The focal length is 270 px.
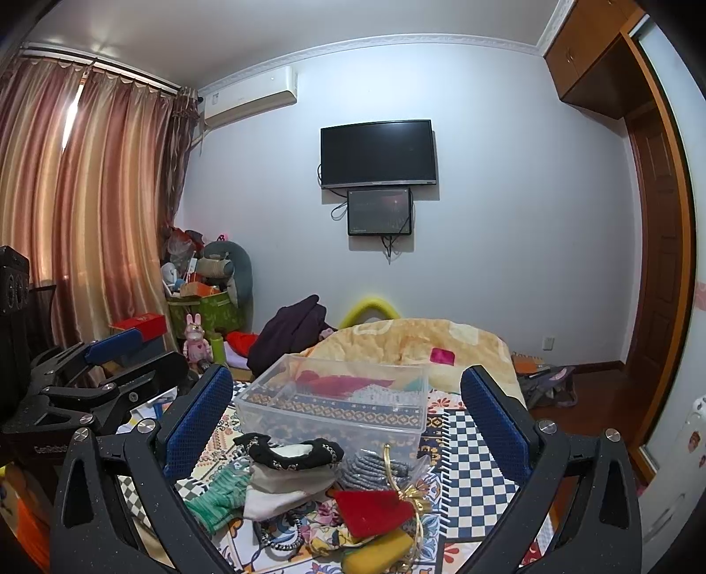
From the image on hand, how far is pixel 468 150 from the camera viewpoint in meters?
1.437

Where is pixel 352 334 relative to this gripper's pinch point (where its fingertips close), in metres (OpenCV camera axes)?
(0.029, 0.122, 0.903)

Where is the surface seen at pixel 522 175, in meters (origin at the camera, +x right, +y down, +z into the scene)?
(1.146, -0.751, 1.366)

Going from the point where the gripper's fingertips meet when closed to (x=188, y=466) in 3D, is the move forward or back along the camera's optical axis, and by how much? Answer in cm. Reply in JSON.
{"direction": "back", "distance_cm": 6.4}

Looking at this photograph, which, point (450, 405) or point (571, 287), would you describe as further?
point (571, 287)

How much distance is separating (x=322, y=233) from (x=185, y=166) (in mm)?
1454

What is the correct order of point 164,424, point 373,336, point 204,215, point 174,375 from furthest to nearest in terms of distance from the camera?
point 204,215 → point 373,336 → point 174,375 → point 164,424

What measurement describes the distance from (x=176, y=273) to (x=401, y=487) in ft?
6.942

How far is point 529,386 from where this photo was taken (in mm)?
1208

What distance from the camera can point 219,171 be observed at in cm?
191.3

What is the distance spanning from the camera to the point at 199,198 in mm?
2003

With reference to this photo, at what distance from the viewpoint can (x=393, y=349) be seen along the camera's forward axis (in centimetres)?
92.1

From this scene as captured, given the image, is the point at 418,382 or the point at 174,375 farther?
the point at 418,382

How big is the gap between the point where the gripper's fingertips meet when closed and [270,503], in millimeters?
199

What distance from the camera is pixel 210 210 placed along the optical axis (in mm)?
1991

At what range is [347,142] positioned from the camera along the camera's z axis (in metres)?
1.560

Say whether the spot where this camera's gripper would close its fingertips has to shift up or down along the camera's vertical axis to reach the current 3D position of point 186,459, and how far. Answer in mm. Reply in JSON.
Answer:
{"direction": "down", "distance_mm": 17}

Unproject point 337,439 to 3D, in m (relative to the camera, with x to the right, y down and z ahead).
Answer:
(-0.009, 0.183, 0.307)

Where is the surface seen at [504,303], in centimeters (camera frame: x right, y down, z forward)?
(103.7, 7.0, 155.5)

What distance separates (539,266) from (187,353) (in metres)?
2.098

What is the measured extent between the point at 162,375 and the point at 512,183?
1.885m

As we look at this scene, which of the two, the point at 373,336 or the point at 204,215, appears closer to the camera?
the point at 373,336

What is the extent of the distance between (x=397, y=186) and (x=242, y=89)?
58.47 inches

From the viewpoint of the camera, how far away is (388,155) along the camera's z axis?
1513 millimetres

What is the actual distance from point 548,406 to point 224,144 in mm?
2986

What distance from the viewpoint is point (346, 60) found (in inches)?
58.77

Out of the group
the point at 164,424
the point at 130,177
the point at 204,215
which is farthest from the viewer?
the point at 204,215
